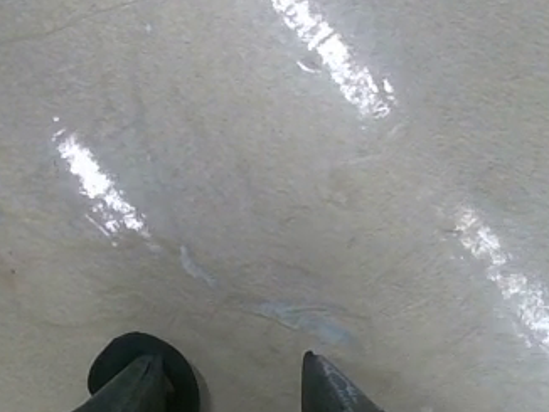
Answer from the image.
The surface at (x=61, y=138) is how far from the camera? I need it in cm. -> 16.7 centimeters
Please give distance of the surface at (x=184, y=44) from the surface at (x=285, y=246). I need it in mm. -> 55 millimeters
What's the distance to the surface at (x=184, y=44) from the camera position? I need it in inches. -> 6.5 inches
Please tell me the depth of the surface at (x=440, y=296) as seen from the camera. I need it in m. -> 0.149 meters
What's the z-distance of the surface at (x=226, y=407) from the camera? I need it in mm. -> 153 millimeters
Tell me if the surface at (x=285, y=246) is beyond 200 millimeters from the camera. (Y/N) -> N
